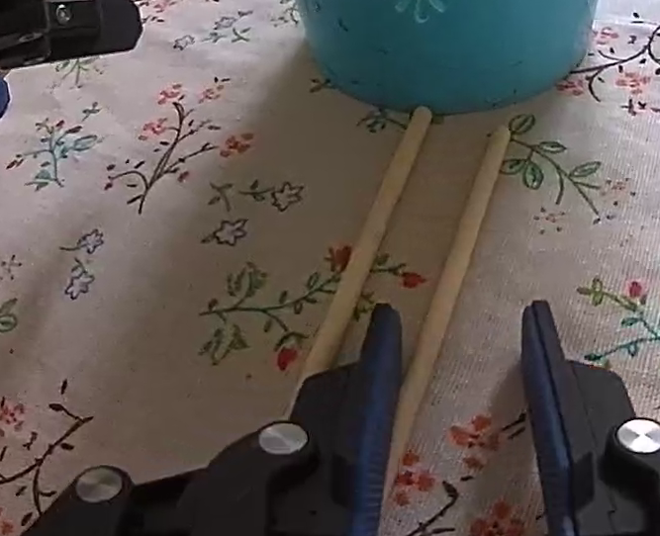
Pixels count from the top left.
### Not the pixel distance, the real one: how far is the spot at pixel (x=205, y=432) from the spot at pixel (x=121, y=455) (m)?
About 0.022 m apart.

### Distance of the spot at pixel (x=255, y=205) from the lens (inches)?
It's about 6.6 in away.

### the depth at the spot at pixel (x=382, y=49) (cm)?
About 16.2 cm from the camera.

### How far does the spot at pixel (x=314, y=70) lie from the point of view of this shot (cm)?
About 20.0 cm.

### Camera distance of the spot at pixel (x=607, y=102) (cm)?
It's about 16.4 cm away.

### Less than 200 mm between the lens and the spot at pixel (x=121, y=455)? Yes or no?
Yes

